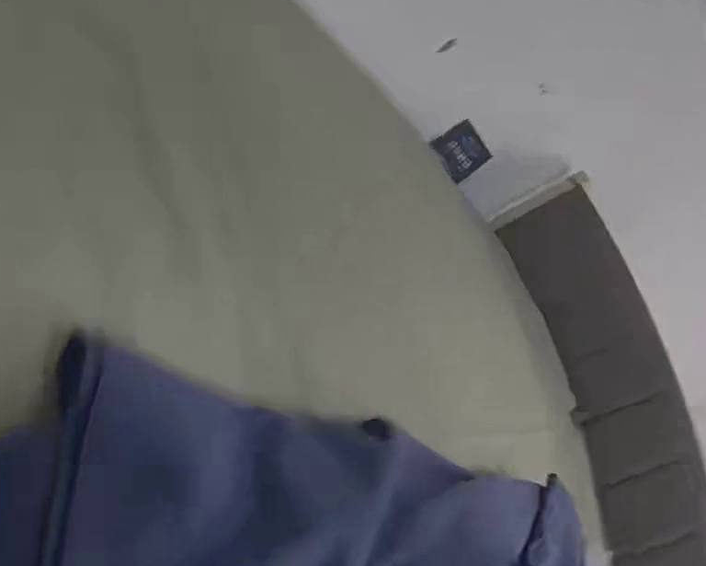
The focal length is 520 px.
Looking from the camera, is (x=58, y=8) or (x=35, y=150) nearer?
(x=35, y=150)

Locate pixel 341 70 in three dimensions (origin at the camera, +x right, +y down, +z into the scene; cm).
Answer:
(-0.5, -26.6, 62.8)

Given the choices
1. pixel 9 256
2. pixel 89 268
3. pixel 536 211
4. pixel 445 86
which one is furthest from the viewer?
pixel 536 211

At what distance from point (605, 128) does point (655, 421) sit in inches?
33.04

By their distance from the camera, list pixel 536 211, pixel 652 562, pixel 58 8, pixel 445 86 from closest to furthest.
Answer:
1. pixel 58 8
2. pixel 652 562
3. pixel 445 86
4. pixel 536 211

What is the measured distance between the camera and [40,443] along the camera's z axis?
0.395 feet

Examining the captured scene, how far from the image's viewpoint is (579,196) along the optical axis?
142.5 cm

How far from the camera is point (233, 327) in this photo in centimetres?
22.4

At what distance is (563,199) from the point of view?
1446 mm

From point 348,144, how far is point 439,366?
0.22m

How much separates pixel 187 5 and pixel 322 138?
15.8 cm

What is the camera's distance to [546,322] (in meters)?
1.30

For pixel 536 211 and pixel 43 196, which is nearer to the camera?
pixel 43 196

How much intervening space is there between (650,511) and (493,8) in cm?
112.3

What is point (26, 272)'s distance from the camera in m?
0.14

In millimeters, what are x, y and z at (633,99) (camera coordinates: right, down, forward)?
(828, -532, 1352)

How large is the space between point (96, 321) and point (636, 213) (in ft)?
6.72

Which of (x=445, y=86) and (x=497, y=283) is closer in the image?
(x=497, y=283)

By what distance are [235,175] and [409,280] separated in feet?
0.82

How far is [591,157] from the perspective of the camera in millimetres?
1537

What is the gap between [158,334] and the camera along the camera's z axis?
0.18 meters

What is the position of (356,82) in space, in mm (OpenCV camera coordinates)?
(13, -265, 670)

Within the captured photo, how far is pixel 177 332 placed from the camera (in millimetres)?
192
